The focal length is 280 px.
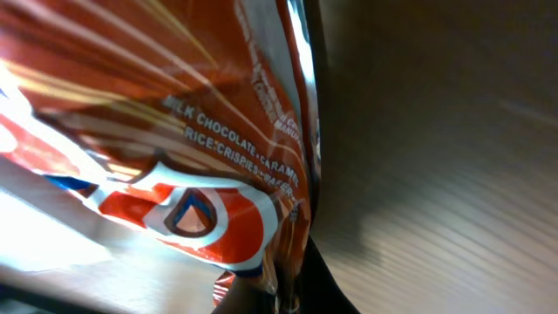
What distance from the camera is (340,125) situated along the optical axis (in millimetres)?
66

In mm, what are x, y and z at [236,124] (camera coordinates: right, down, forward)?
(-9, -7, 61)

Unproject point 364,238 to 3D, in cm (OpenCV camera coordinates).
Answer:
(2.9, 2.7, 9.3)

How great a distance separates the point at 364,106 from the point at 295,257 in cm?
4.0

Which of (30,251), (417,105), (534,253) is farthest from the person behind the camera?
(30,251)

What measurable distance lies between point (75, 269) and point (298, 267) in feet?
0.727

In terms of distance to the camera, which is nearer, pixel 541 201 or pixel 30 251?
pixel 541 201

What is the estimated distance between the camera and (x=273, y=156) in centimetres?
6.8

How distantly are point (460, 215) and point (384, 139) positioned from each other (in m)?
0.033

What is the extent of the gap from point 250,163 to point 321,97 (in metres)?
0.022

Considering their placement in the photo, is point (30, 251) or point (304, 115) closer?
point (304, 115)

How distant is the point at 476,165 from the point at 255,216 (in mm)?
52

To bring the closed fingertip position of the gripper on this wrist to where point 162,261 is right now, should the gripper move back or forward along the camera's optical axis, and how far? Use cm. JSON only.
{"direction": "forward", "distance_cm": 6.0}

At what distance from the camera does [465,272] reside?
91 mm

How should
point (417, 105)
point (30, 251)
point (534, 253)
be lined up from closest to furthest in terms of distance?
point (417, 105) → point (534, 253) → point (30, 251)

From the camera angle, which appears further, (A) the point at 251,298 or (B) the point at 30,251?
(B) the point at 30,251

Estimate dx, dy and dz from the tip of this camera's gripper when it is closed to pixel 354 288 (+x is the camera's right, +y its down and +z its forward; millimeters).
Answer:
(33, 21, 24)

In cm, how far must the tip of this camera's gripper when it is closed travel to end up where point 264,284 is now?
2.9

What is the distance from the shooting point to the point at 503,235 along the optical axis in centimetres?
7.6

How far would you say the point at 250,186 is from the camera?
66 mm

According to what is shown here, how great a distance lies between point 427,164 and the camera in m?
0.066

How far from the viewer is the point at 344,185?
0.079m

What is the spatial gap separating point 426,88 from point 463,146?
0.017 metres

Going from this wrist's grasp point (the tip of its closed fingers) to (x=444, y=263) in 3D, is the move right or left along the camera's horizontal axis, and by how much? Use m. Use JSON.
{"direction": "right", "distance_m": 0.055}

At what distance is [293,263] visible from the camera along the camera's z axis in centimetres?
7.0

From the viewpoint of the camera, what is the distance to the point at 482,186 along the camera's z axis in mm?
67

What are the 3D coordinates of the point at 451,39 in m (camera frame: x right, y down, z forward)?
(0.030, -0.020, 0.048)
